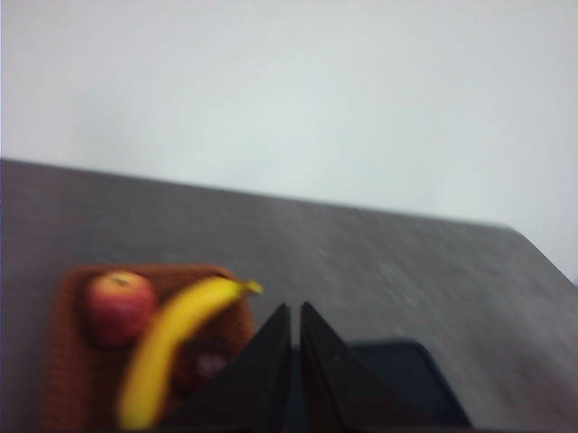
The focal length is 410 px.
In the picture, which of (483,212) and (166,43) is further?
(483,212)

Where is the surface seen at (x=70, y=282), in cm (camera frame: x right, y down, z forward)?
(-23.5, 6.9, 43.2)

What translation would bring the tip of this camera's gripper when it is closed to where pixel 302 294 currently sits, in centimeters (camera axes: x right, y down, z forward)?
(1.0, 9.2, 51.8)

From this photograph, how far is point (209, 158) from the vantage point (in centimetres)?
72.7

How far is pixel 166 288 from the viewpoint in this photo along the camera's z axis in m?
0.493

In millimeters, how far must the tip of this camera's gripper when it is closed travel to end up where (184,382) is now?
331

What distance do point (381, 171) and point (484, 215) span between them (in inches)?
14.20

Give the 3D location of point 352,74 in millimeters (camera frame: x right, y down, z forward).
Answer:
(98, -247, 710)

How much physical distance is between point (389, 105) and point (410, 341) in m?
0.424

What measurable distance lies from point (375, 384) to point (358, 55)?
2.268ft

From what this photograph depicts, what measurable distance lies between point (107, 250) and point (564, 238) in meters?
1.235

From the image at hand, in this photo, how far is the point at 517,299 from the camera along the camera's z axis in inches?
34.88

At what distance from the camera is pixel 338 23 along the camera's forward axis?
0.651m

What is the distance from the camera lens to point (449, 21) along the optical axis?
27.63 inches

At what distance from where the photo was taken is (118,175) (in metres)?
0.703

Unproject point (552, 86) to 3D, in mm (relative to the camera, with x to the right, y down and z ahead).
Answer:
(530, -271, 851)

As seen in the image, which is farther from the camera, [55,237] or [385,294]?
[385,294]

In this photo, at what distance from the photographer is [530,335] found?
0.791 m

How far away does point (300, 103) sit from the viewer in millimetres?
715

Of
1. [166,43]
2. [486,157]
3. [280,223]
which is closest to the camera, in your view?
[166,43]

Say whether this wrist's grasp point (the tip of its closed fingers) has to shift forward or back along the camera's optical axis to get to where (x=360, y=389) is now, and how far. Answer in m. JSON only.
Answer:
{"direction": "back", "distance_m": 0.046}

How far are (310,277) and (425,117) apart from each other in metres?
0.398

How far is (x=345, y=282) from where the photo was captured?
2.322 feet

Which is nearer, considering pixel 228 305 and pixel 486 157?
pixel 228 305

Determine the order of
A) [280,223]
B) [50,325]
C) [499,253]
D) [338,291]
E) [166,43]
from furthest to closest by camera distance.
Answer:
[499,253] > [280,223] > [338,291] > [166,43] > [50,325]

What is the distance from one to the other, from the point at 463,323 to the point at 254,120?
52.0 cm

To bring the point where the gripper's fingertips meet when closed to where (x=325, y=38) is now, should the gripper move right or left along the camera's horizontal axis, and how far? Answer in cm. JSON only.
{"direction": "right", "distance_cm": 4.7}
